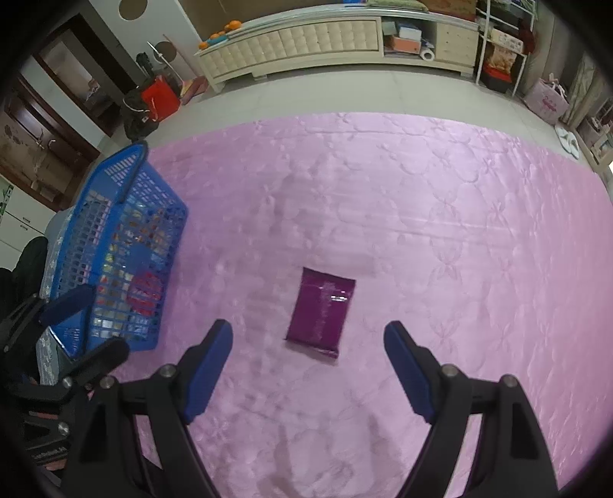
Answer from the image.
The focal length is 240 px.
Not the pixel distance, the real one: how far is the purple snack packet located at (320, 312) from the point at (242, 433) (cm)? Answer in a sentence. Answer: I'd say 15.9 cm.
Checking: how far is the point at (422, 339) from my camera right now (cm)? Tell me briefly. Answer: Roughly 18.8 cm.
